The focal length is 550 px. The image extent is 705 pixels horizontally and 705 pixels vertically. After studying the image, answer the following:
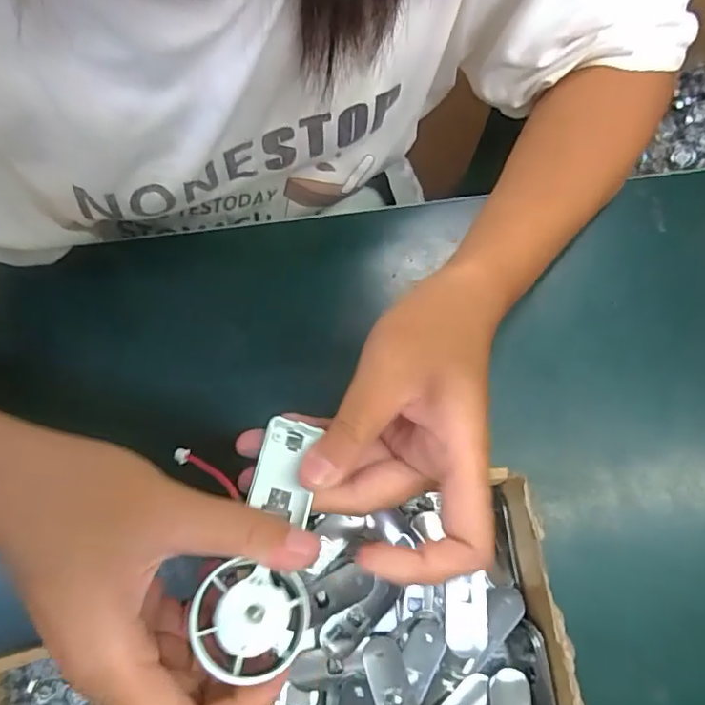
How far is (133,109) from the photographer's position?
0.251 meters

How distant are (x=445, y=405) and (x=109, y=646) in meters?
0.135

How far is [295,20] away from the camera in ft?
0.792

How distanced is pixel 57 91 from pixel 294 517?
0.201 meters

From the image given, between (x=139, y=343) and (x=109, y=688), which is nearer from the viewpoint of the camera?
(x=109, y=688)

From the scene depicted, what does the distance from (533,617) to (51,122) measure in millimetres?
316

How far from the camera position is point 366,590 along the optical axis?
27.0cm

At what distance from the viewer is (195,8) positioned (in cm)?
22.6

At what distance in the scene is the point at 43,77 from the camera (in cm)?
22.1

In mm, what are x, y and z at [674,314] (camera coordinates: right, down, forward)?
(194, -23, 337)

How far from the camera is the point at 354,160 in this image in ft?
1.191

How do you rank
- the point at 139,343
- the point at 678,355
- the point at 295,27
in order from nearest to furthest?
the point at 295,27
the point at 678,355
the point at 139,343

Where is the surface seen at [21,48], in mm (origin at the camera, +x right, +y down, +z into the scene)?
(-126, -115, 207)

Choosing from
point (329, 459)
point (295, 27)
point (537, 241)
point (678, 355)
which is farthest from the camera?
point (678, 355)

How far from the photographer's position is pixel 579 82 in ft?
1.033

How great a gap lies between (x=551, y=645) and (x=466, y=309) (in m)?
0.158

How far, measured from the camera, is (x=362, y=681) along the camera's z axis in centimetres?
25.8

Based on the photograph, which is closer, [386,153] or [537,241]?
[537,241]

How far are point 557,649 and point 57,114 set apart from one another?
323 mm

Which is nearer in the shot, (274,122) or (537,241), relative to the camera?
(537,241)

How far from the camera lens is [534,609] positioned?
258mm

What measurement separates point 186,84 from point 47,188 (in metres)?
0.092

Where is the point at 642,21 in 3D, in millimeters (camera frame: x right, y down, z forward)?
(156, -178, 307)
